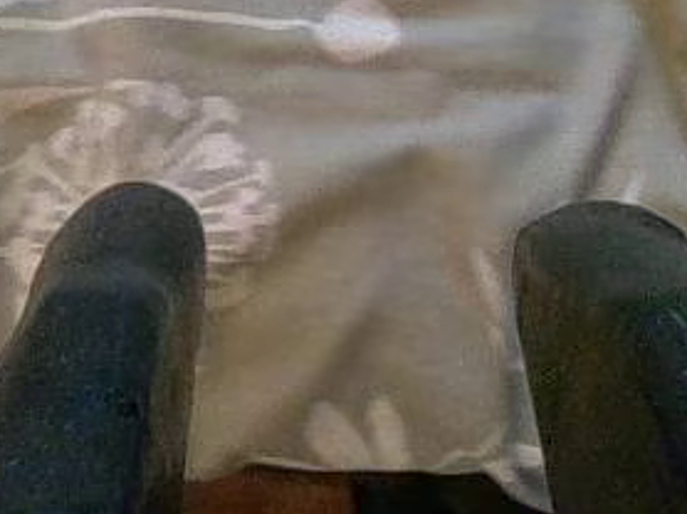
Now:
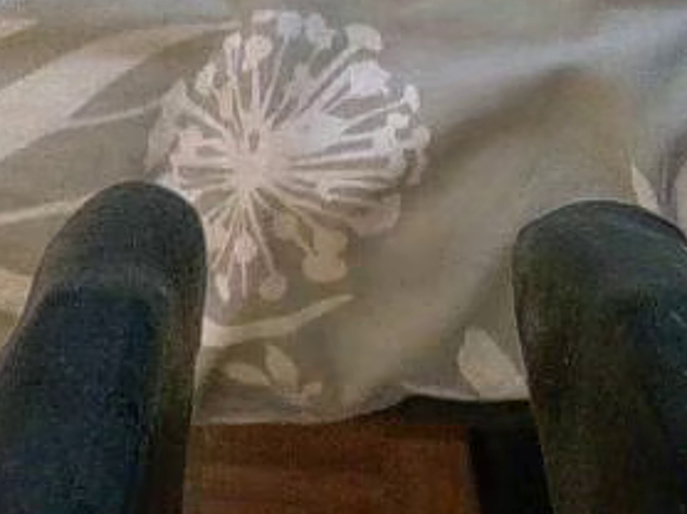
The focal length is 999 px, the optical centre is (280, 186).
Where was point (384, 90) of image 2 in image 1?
[237, 163]
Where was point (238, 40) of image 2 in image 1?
[92, 107]
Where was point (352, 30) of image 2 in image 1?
[207, 102]
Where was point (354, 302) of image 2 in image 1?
[205, 373]
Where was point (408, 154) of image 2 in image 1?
[259, 229]
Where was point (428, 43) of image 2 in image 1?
[283, 117]
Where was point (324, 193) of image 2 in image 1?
hidden
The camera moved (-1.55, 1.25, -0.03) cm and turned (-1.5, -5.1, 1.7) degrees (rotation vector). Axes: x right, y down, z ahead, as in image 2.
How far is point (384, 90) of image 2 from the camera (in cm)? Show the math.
Same point in image 1: (237, 163)
Lens distortion: small
Corrected for the turn = (237, 163) rotated by (1.5, 5.1, -1.7) degrees = (325, 137)
Parallax in x = 325 - 384 = -59 px
Pixels from centre = 325 - 280 = 45 px
Depth = (focal length * move right - pixels from centre * move ahead) / parallax = (999 * (-1.55) - 45 * (-0.03)) / (-59) = (-1548.45 - (-1.35)) / (-59) = -1547.1 / (-59) = 26.2 cm
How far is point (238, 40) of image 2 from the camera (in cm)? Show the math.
Same point in image 1: (92, 107)
Lens distortion: small
Corrected for the turn = (92, 107) rotated by (1.5, 5.1, -1.7) degrees = (180, 86)
Parallax in x = 180 - 238 = -58 px
Pixels from centre = 180 - 280 = -100 px
Depth = (focal length * move right - pixels from centre * move ahead) / parallax = (999 * (-1.55) - (-100) * (-0.03)) / (-58) = (-1548.45 - 3) / (-58) = -1551.45 / (-58) = 26.7 cm
